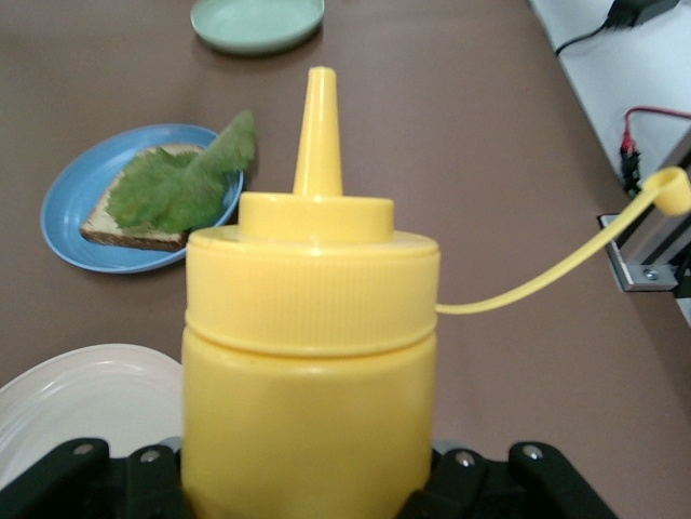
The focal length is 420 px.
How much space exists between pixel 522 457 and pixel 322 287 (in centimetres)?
6.9

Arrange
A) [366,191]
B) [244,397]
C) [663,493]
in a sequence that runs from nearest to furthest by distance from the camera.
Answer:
[244,397], [663,493], [366,191]

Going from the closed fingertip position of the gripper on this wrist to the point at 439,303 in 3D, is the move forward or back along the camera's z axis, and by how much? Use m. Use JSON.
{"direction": "forward", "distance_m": 0.194}

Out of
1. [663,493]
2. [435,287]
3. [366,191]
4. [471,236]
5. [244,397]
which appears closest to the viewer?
[244,397]

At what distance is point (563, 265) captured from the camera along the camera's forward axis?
366 mm

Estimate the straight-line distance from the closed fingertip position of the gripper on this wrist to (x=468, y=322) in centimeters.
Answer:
21.5

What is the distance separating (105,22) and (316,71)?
75.1 cm

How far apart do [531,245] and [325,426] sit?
35.9 cm

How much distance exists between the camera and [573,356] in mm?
329

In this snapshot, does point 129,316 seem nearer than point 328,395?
No

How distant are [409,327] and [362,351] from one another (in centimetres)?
1.3

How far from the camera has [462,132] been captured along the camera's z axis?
479 millimetres

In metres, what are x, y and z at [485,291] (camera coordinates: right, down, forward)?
(0.119, 0.026, 0.364)

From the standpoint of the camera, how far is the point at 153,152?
0.436 meters

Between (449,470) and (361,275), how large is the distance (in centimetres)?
6.1

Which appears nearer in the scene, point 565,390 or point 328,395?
point 328,395

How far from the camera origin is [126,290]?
375 millimetres

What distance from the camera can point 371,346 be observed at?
0.079 metres

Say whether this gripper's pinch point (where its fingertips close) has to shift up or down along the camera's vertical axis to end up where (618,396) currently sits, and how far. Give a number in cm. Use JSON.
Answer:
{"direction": "down", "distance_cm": 4.2}

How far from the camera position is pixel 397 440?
0.289 feet

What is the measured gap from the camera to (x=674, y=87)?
51.8 cm

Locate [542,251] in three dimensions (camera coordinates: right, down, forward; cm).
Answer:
(17.9, -0.9, 38.4)

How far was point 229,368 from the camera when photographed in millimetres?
75

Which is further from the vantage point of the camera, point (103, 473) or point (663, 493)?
point (663, 493)

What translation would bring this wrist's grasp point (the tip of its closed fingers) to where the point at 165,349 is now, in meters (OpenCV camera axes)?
(-0.140, 0.013, 0.179)

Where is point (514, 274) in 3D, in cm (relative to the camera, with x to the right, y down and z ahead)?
(14.8, 1.1, 37.2)

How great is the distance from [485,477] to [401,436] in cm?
3.0
